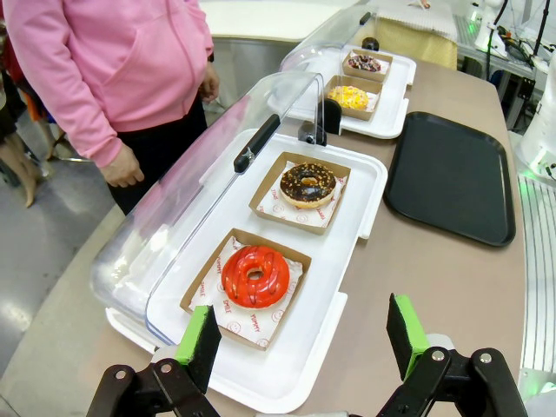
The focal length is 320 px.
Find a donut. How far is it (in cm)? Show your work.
Location: (252, 290)
Edges: (221, 277), (288, 277)
Span in pixels = 288 - 221 = 67 px
Actual span: about 9.0 cm
Distance = focal length * actual span / span in pixels = 320 * 9.0 / 67 = 43.0 cm
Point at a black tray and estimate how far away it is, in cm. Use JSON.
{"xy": [448, 178], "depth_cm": 56.2}
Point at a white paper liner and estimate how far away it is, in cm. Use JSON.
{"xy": [255, 325], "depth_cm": 40.3}
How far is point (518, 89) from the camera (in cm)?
146.3
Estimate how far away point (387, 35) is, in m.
1.571
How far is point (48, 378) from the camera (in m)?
1.136
